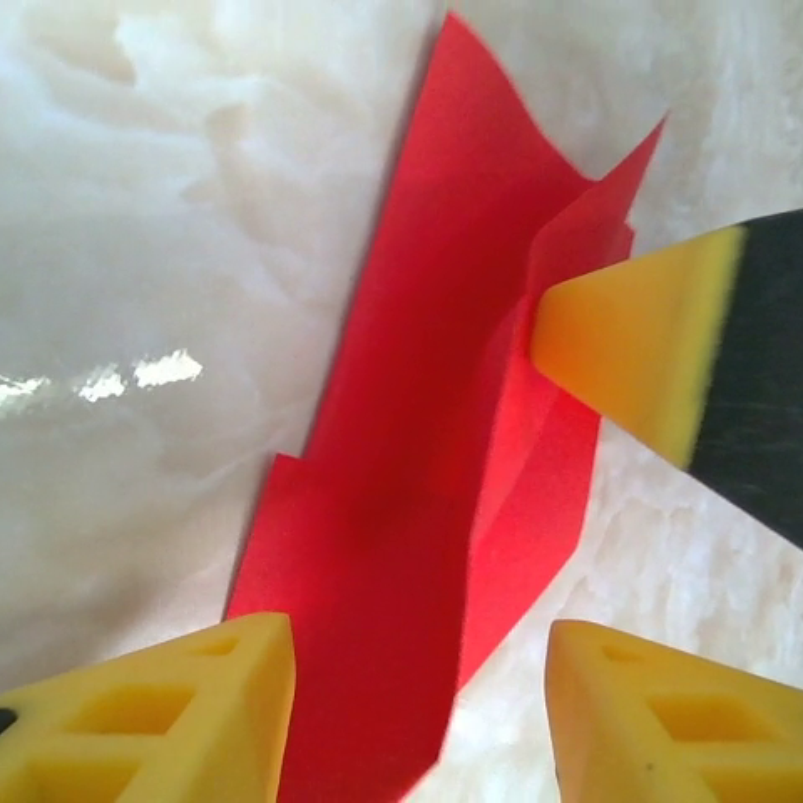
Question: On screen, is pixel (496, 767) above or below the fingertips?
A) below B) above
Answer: A

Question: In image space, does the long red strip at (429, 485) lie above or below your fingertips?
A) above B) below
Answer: A

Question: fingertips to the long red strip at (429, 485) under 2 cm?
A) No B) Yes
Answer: A

